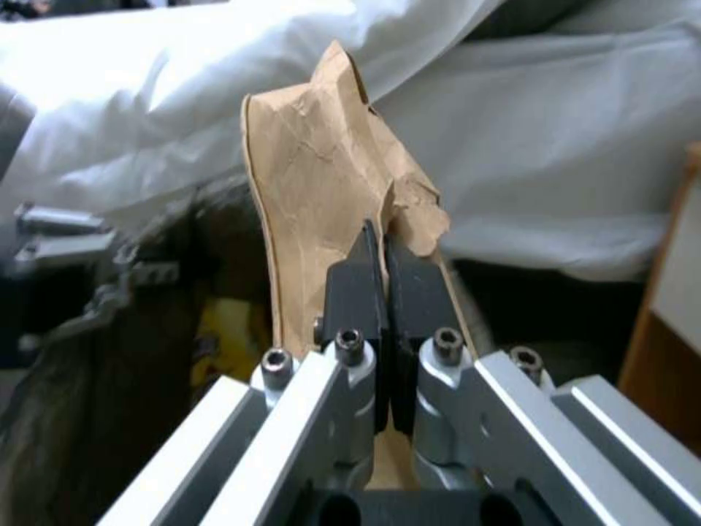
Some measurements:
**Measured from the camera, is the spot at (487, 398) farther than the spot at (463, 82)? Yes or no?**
no

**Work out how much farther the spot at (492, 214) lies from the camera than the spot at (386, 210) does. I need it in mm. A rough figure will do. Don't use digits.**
three hundred six millimetres

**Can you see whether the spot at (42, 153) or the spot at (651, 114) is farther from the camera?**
the spot at (651, 114)

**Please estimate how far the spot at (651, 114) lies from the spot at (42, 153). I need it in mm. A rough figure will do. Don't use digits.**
six hundred thirty-seven millimetres

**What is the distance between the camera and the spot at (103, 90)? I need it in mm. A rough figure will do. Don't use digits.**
three hundred fifty-two millimetres

